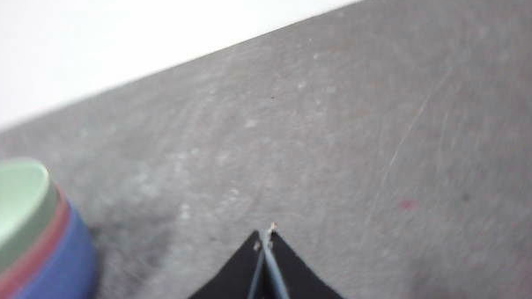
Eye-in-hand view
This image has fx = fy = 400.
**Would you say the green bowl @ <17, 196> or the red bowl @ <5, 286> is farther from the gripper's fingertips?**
the green bowl

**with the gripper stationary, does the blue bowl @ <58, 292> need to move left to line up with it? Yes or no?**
no

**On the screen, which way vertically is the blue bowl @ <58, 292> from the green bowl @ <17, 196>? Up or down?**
down

